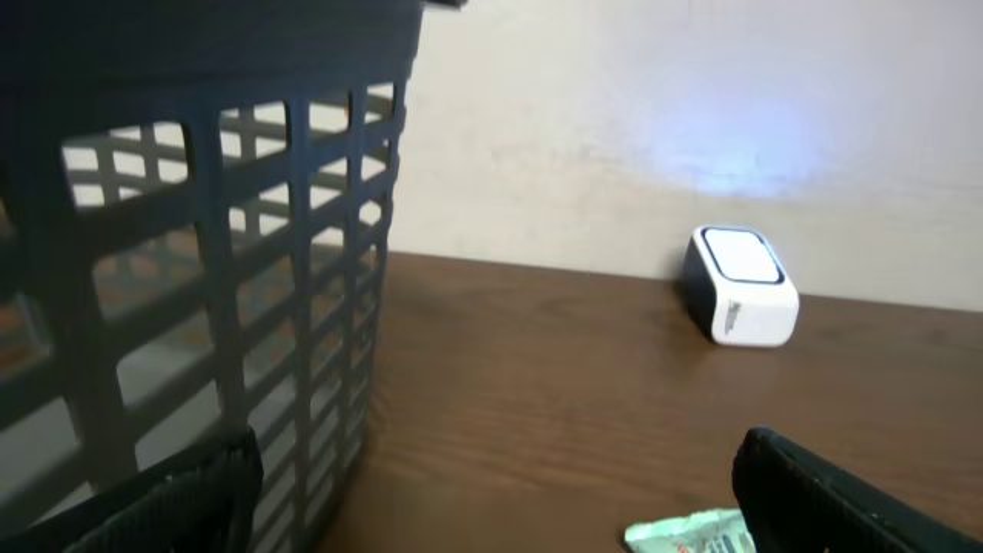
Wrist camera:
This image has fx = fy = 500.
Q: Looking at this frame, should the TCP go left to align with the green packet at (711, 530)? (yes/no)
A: no
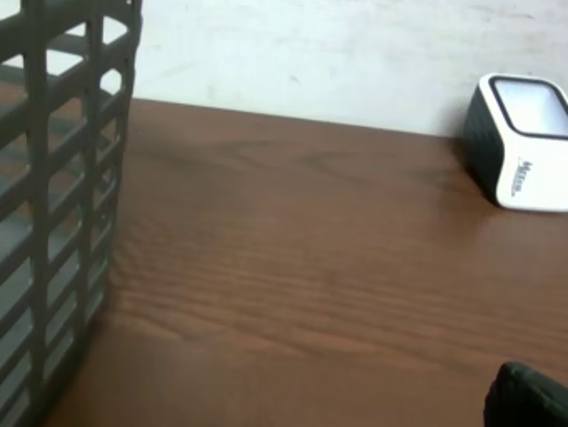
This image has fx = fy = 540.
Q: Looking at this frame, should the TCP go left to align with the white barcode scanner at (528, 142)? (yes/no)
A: no
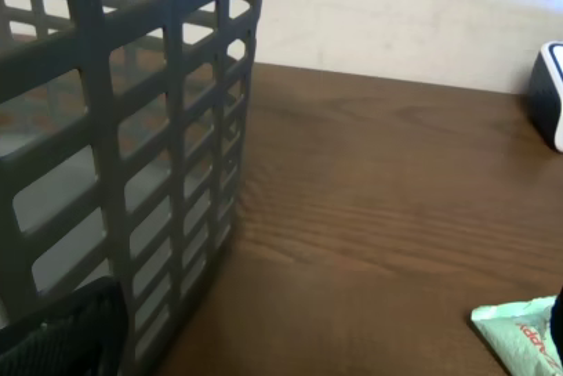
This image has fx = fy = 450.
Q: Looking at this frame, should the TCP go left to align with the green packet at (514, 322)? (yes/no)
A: no
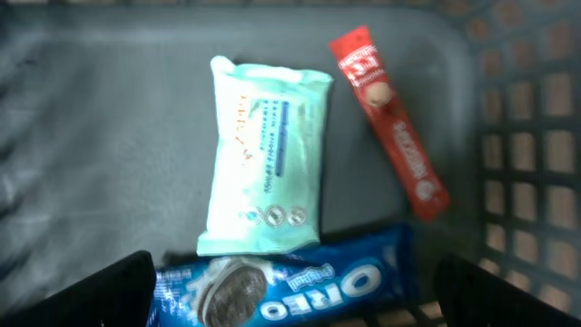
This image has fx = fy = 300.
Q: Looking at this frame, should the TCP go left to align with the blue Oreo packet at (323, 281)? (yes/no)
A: no
